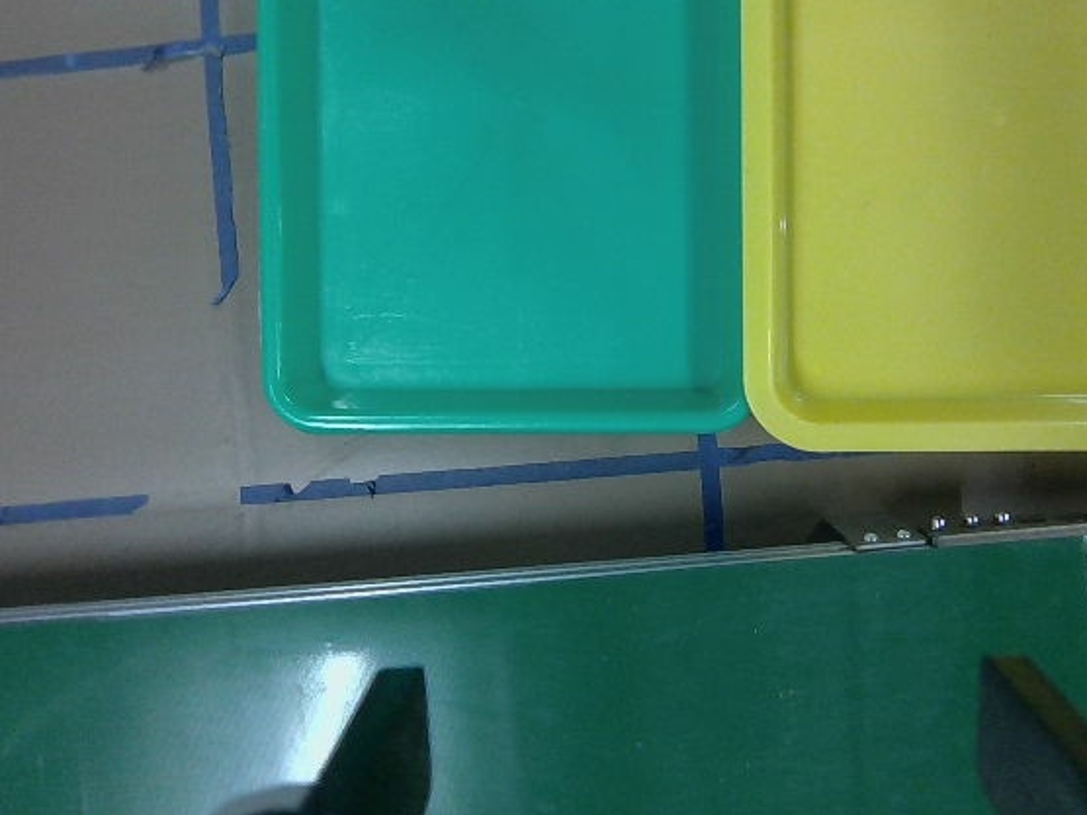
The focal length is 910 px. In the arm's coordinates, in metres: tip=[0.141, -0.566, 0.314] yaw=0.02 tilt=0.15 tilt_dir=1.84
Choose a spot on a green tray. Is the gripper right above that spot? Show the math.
Green tray: pixel (501, 65)
Where the gripper would land: (679, 487)
Error right in the picture ≈ -0.087 m
Error up in the picture ≈ 0.220 m
Picture right, in the arm's axes = (cos(yaw), sin(yaw)) = (cos(0.02), sin(0.02)) = (1.000, 0.020)
Picture up, in the arm's axes = (-sin(yaw), cos(yaw)) = (-0.020, 1.000)
Move = error right × picture right + error up × picture up = -0.087 × (1.000, 0.020) + 0.220 × (-0.020, 1.000) = (-0.091, 0.218) m
New position = tip + move = (0.141, -0.566) + (-0.091, 0.218) = (0.050, -0.348) m
Length of the move = √((-0.091)² + 0.218²) = 0.236 m
Lined up (within 0.02 m)? 0.236 ≥ 0.02, so no
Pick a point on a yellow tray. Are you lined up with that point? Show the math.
Yellow tray: pixel (998, 79)
Where the gripper would land: (679, 487)
Error right in the picture ≈ 0.166 m
Error up in the picture ≈ 0.205 m
Picture right, in the arm's axes = (cos(yaw), sin(yaw)) = (cos(0.02), sin(0.02)) = (1.000, 0.020)
Picture up, in the arm's axes = (-sin(yaw), cos(yaw)) = (-0.020, 1.000)
Move = error right × picture right + error up × picture up = 0.166 × (1.000, 0.020) + 0.205 × (-0.020, 1.000) = (0.162, 0.208) m
New position = tip + move = (0.141, -0.566) + (0.162, 0.208) = (0.303, -0.358) m
Length of the move = √(0.162² + 0.208²) = 0.264 m
Lined up (within 0.02 m)? 0.264 ≥ 0.02, so no
